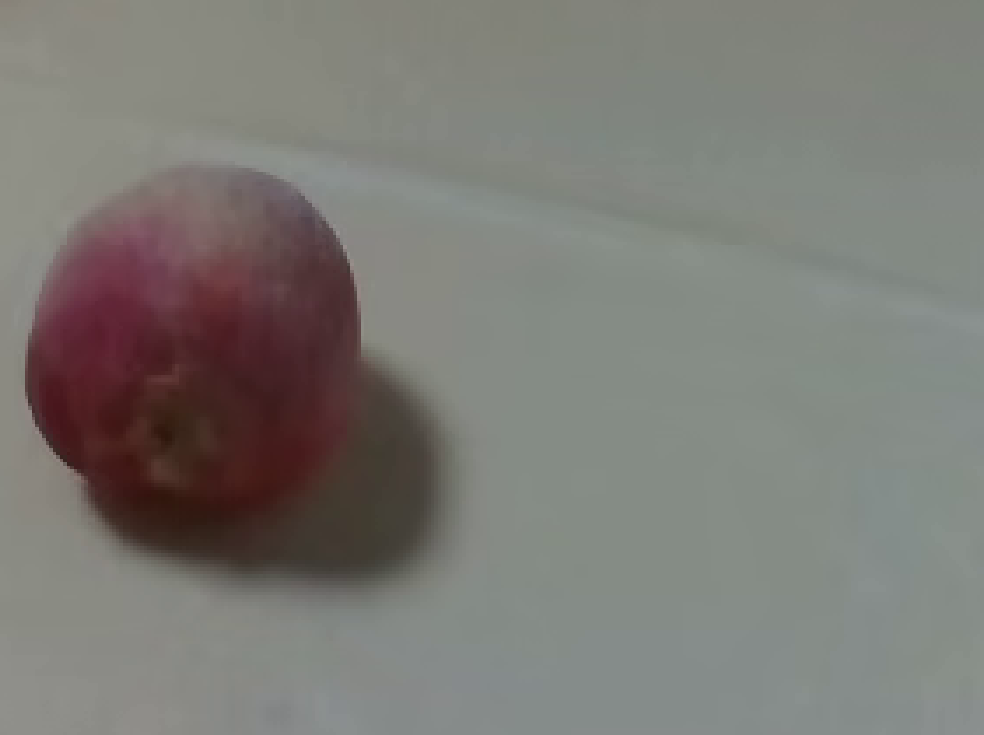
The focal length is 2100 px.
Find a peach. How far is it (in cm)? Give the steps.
Location: (194, 341)
Edge pixels: (192, 166), (192, 512)
Span in pixels = 512 - 166 = 346 px
Actual span ≈ 7.3 cm
Distance = focal length * actual span / span in pixels = 2100 * 7.3 / 346 = 44.3 cm
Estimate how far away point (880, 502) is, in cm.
47.4
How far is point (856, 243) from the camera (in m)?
0.529
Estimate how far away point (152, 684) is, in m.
0.429
